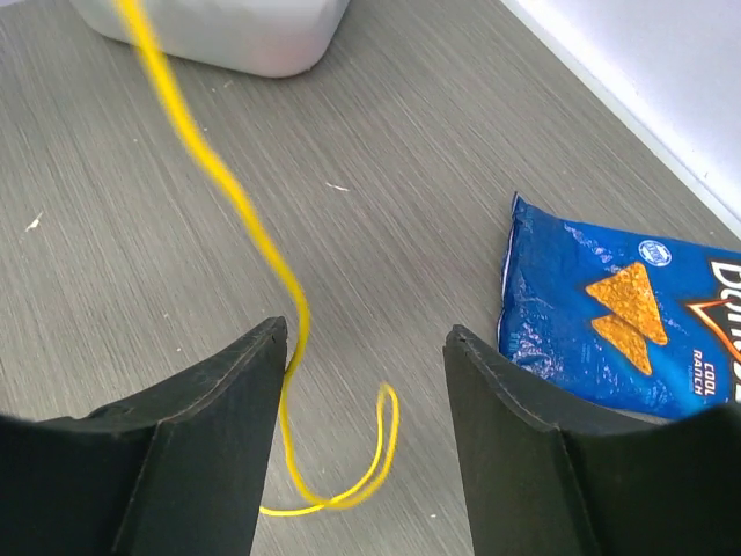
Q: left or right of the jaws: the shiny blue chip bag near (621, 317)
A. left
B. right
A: B
